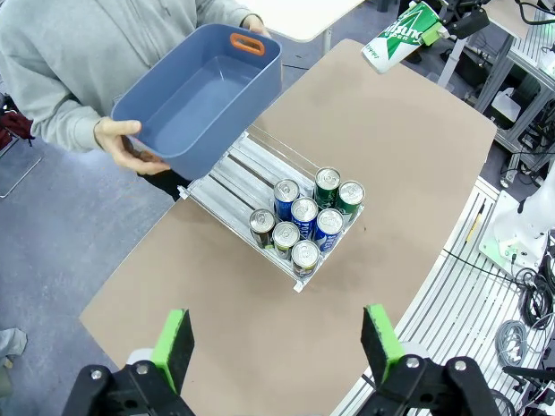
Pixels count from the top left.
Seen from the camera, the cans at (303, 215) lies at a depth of 60.4 cm.
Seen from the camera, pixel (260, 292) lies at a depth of 68.9 cm.
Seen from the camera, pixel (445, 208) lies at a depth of 74.5 cm.
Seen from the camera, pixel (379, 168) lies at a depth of 79.3 cm.
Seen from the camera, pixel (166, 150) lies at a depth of 57.4 cm.
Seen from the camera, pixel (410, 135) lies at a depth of 83.0 cm.
